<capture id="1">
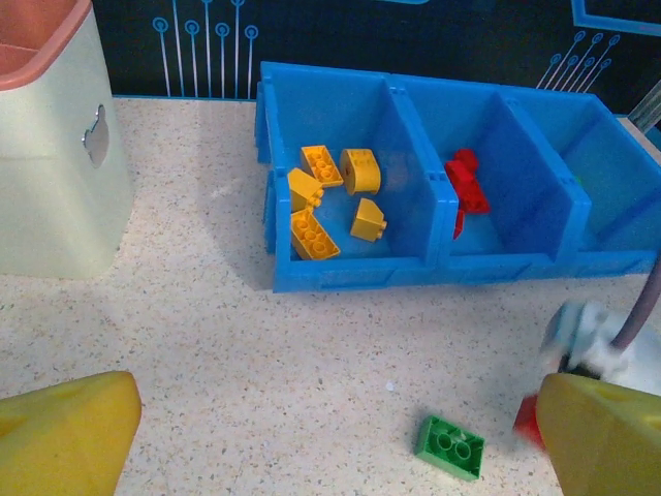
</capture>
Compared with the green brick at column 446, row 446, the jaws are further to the left in the image.
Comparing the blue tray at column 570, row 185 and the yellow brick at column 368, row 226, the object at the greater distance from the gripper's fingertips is the blue tray.
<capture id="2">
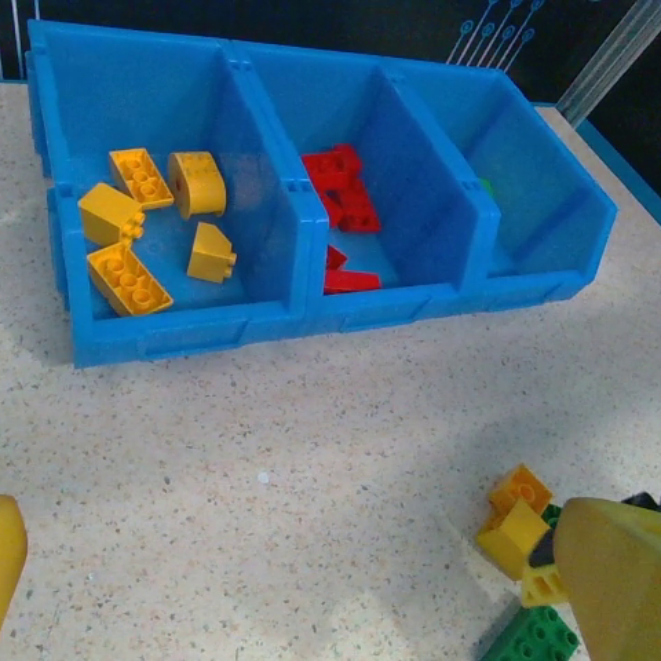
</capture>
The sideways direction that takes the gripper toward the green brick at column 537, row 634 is right.
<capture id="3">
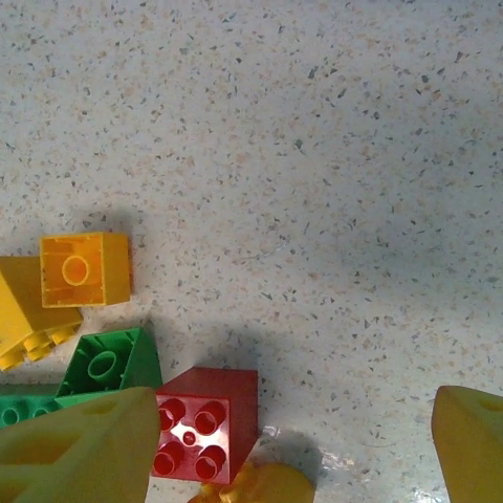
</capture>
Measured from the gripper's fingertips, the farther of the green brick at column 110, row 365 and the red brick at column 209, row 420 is the green brick.
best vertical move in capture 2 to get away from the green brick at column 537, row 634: up
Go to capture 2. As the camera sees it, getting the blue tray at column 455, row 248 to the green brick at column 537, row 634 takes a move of 2.1 cm right, 25.7 cm down and 9.7 cm back.
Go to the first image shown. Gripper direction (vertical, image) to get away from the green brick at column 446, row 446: up.
